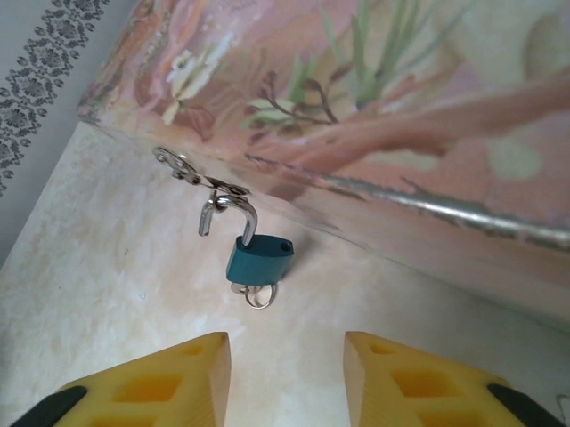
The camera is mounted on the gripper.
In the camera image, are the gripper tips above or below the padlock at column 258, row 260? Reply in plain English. In the camera image, the gripper tips are below the padlock at column 258, row 260.
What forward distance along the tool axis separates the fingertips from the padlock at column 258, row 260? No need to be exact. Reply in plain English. The forward offset of the padlock at column 258, row 260 from the gripper's fingertips along the tool axis is 0.05 m.
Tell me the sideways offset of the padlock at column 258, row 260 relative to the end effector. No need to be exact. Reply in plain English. The off-center distance of the padlock at column 258, row 260 from the gripper centerline is 0.01 m to the left.
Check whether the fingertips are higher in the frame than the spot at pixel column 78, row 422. Yes.
